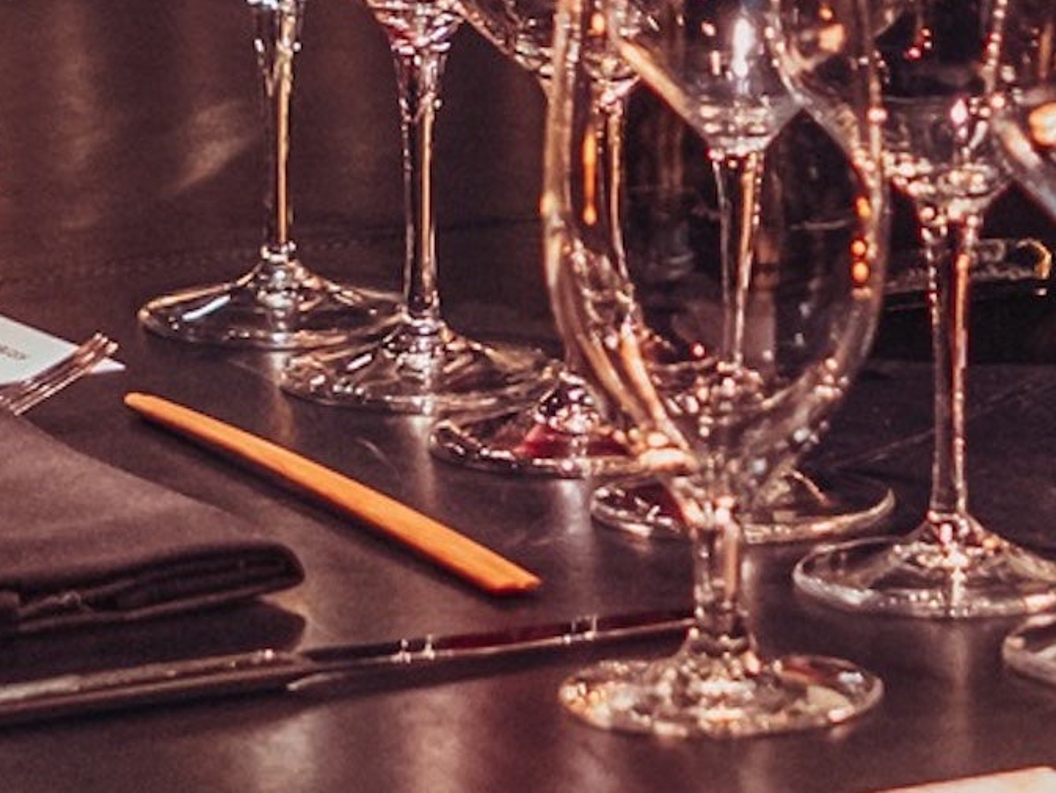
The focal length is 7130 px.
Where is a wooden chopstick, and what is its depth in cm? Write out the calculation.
Location: (344, 495)
Edges: (131, 393), (537, 586)
Size in the image = √((537 - 131)² + (586 - 393)²) = 450 px
True size ≈ 11.1 cm
Distance = focal length · true size / size in the image = 7130 · 11.1 / 450 = 175.9 cm
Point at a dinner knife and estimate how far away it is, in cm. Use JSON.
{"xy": [215, 679], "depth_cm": 164.4}
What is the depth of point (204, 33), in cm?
229.1
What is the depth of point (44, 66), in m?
2.254
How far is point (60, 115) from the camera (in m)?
2.187
